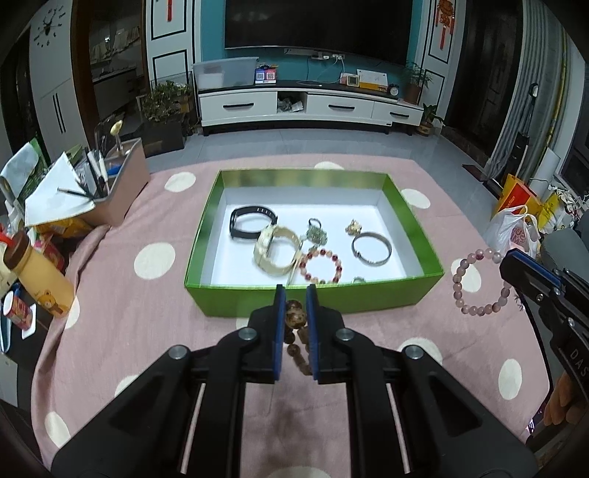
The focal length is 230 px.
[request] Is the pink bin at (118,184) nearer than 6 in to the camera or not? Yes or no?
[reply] No
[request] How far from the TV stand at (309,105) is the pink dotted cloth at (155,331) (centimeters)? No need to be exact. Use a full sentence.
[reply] Taking depth into account, the pink dotted cloth at (155,331) and the TV stand at (309,105) are 182 cm apart.
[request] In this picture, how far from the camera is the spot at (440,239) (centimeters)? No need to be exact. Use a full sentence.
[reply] In this image, the depth of the spot at (440,239) is roughly 35 cm.
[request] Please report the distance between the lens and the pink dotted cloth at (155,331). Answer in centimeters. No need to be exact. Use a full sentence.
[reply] Measured from the camera, the pink dotted cloth at (155,331) is 22 cm away.
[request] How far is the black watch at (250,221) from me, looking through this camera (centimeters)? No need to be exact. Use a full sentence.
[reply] The z-distance from the camera to the black watch at (250,221) is 35 cm.
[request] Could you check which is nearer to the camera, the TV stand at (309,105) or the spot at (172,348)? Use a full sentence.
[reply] In the comparison between the TV stand at (309,105) and the spot at (172,348), the closer to the camera is the spot at (172,348).
